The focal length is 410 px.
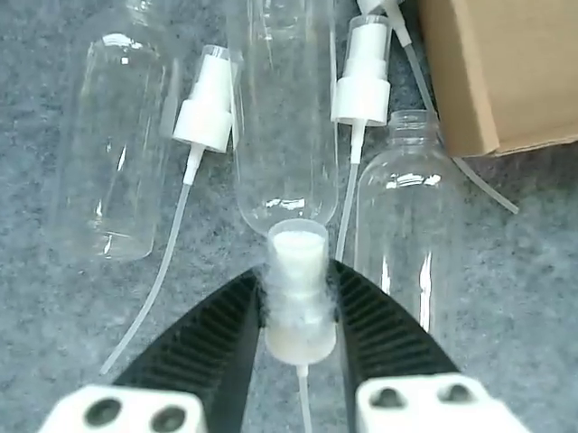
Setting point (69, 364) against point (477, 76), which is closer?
point (477, 76)

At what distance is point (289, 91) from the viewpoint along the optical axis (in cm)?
18.0

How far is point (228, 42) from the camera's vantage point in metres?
0.178

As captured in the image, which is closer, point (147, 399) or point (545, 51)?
point (147, 399)

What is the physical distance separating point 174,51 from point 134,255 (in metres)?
0.094

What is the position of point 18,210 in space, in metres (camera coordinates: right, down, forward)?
(-0.126, -0.003, 0.191)

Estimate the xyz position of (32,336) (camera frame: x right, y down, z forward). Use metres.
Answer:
(-0.124, 0.058, 0.198)

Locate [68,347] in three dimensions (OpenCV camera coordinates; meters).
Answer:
(-0.107, 0.064, 0.198)

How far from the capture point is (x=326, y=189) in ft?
0.608

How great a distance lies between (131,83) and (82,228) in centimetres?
7.0

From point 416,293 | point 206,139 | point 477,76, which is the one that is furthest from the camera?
point 416,293

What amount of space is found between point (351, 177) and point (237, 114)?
59 mm

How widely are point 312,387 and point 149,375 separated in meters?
0.127

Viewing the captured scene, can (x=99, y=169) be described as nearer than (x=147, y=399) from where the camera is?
No

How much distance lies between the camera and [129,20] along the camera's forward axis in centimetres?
17.8

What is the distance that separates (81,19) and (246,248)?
0.124 meters

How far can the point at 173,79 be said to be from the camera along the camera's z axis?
181 mm

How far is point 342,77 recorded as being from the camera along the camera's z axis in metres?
0.169

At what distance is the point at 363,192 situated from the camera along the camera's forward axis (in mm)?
185

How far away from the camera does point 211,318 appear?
0.357 feet

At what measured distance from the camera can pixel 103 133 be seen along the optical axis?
0.185 metres

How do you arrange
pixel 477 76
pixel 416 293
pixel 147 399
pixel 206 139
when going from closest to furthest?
pixel 147 399 → pixel 477 76 → pixel 206 139 → pixel 416 293

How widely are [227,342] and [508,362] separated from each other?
6.09 inches
